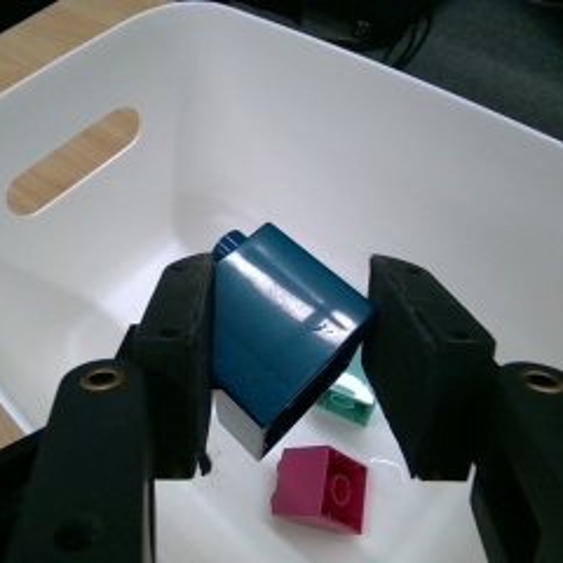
1. How wide does the hand have to open to take the magenta block seen at x=322, y=491? Answer in inches.
1.6 in
2. How far is the slot handle from where the picture was taken? Answer in inches.
16.1 in
3. Which is farther away in this picture, the teal block seen at x=346, y=399 or the dark blue block seen at x=287, y=329?
the teal block
